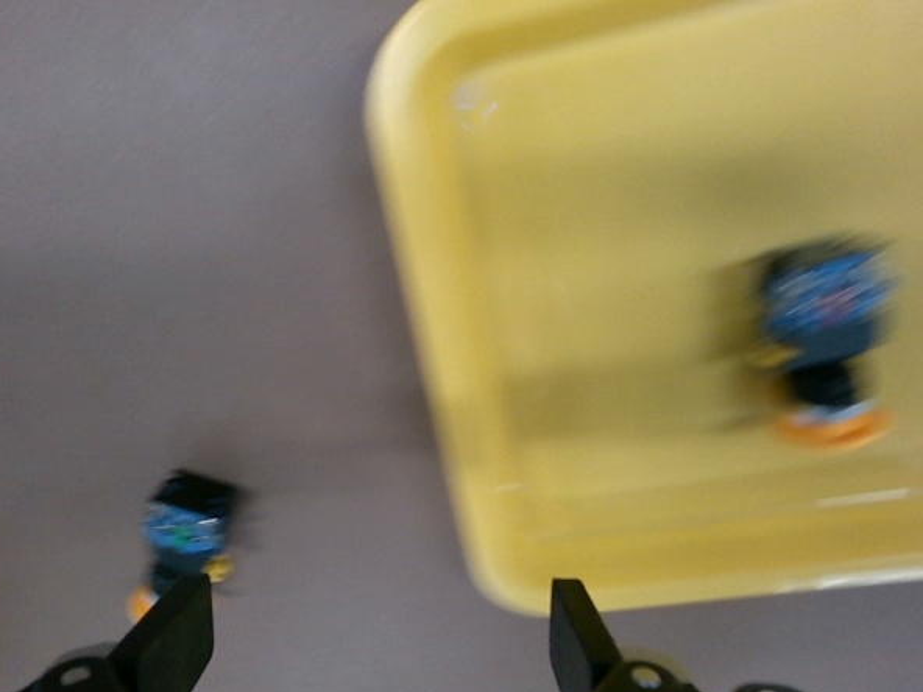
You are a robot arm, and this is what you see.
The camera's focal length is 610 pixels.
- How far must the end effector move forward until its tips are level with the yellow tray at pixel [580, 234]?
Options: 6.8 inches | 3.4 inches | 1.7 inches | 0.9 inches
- 3.4 inches
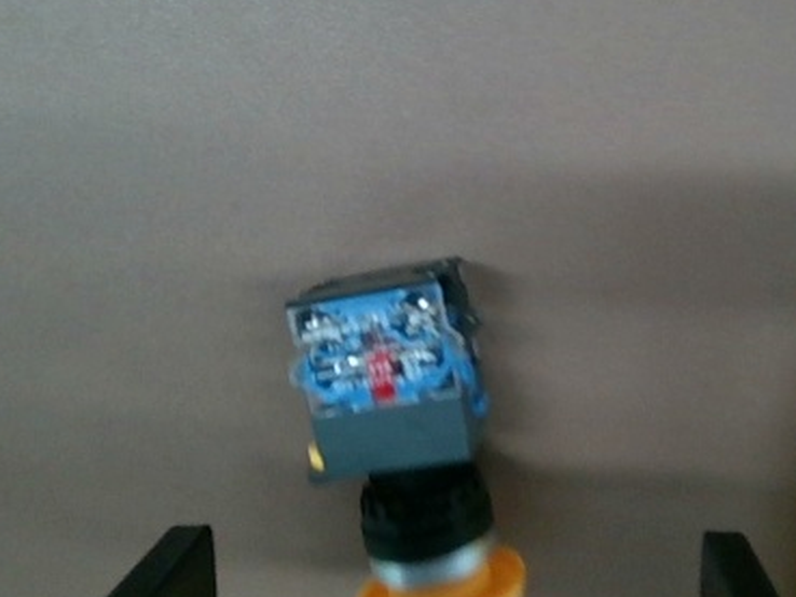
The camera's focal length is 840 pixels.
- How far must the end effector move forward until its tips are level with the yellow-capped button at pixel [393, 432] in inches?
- 0.4 inches
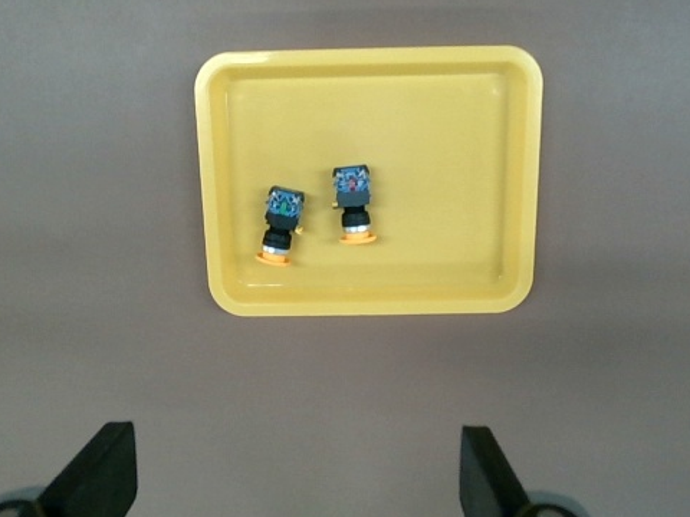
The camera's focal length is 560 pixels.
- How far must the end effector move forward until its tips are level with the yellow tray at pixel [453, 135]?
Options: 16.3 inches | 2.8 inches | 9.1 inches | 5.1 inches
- 16.3 inches
